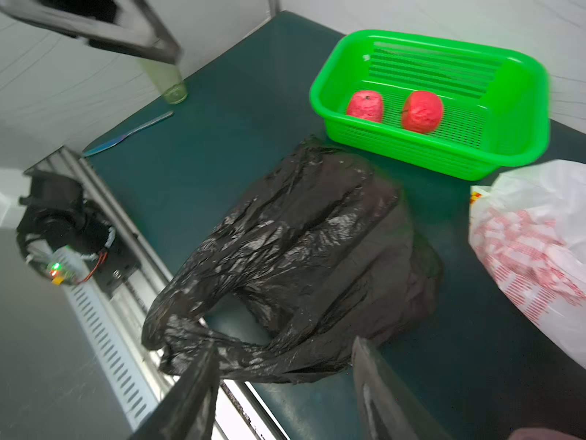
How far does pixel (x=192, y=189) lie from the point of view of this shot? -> 19.5in.
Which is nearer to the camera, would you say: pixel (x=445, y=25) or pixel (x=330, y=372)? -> Pixel (x=330, y=372).
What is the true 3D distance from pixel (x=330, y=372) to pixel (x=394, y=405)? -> 10.9in.
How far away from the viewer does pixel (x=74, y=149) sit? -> 22.6in.
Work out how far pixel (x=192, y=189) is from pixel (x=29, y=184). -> 9.4in.
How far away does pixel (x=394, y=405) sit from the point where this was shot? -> 2.6in.
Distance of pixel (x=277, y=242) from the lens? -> 14.8in.
